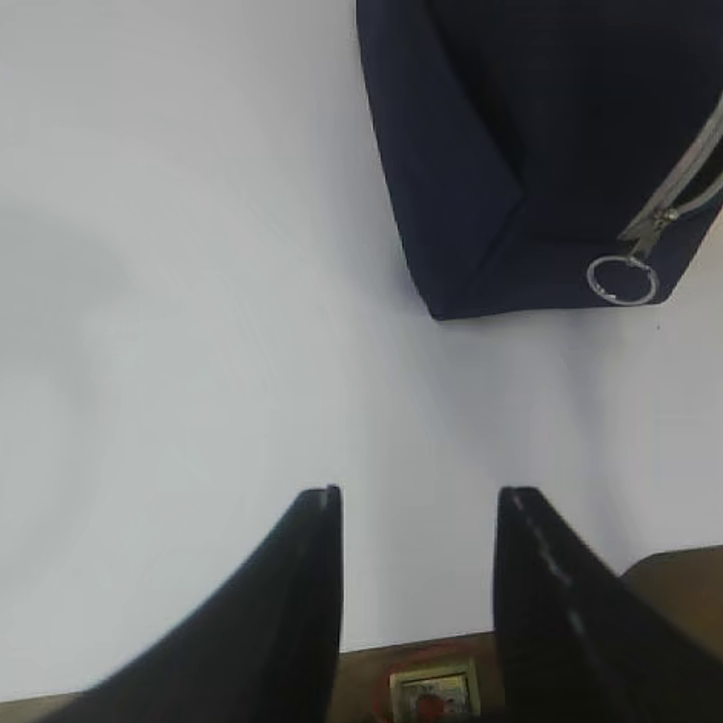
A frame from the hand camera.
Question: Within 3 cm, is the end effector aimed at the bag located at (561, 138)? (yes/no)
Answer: No.

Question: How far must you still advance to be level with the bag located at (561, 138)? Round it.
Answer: 18 cm.

